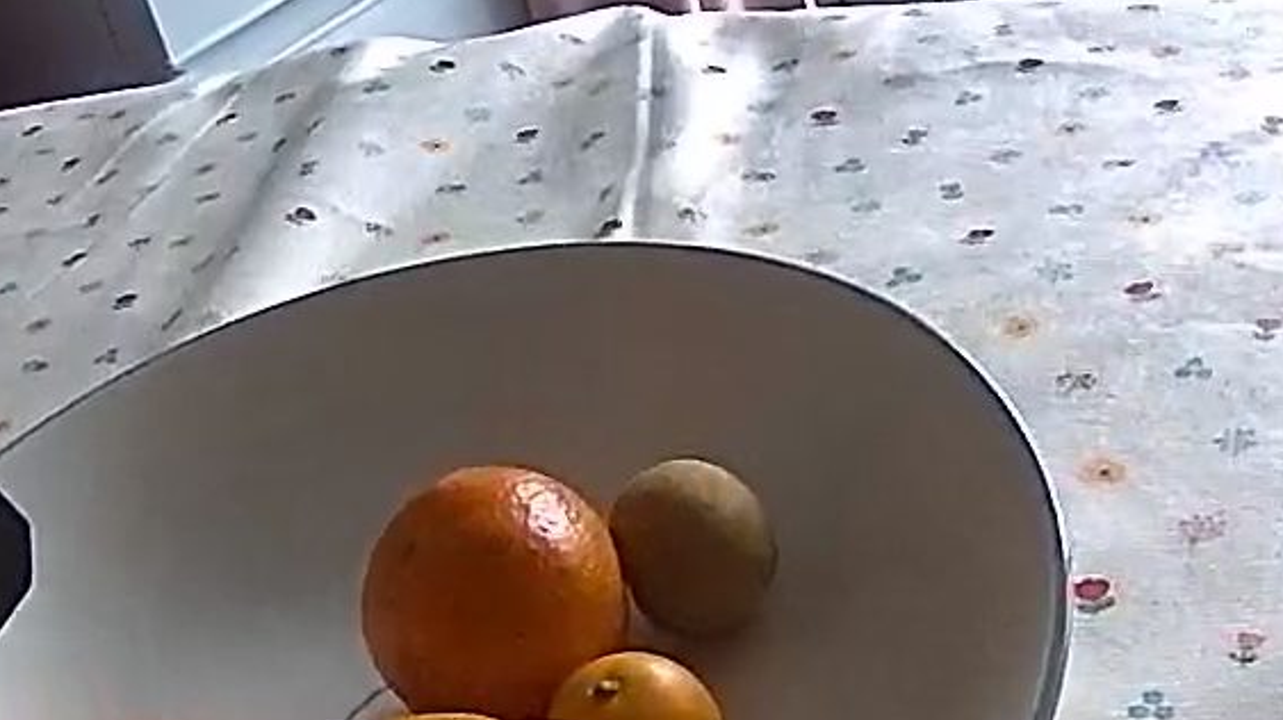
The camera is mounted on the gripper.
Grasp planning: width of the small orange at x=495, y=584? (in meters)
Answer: 0.041 meters
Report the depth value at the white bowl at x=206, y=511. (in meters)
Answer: 0.318 meters
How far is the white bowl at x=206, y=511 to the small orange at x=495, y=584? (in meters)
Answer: 0.090 meters
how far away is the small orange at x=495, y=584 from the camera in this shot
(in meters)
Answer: 0.248 meters
